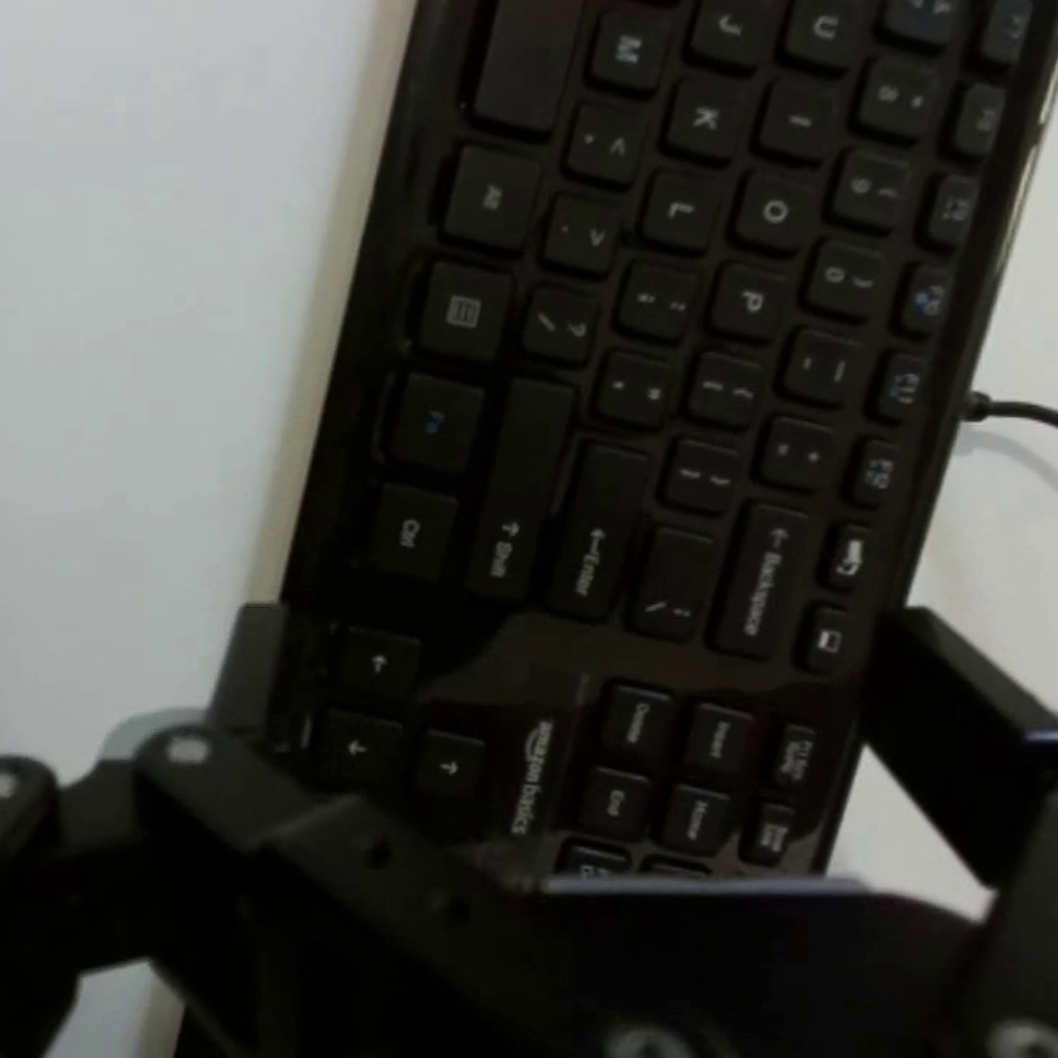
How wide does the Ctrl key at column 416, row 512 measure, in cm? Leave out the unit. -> 1.6
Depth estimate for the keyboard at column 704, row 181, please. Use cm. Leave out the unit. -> 22.4
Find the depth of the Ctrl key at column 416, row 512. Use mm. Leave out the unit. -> 230
